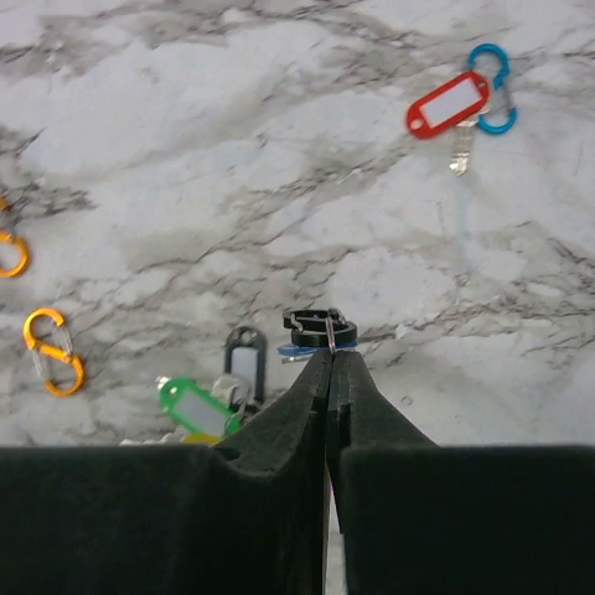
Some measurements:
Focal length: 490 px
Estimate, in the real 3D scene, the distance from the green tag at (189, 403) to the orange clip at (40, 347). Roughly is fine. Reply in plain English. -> The orange clip at (40, 347) lies at a distance from the green tag at (189, 403) of about 9 centimetres.
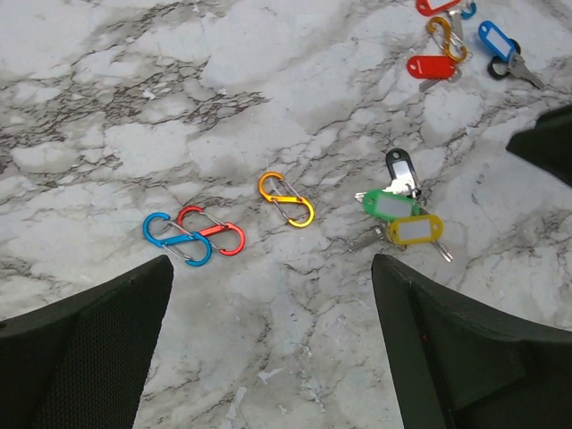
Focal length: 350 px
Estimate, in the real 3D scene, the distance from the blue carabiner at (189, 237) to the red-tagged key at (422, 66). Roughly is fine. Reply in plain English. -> The red-tagged key at (422, 66) lies at a distance from the blue carabiner at (189, 237) of about 26 centimetres.
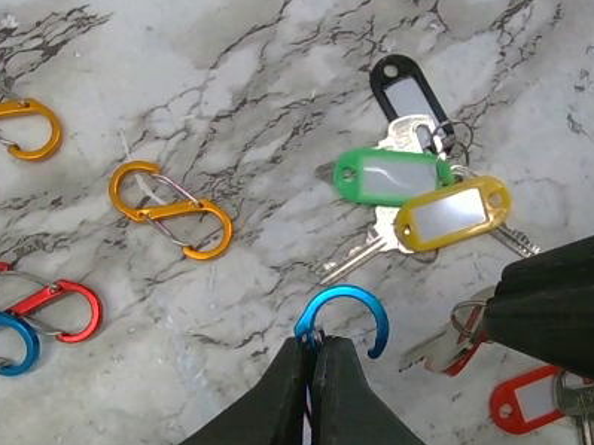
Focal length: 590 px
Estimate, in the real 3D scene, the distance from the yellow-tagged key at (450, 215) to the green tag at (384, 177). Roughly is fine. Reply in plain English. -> The green tag at (384, 177) lies at a distance from the yellow-tagged key at (450, 215) of about 3 centimetres.
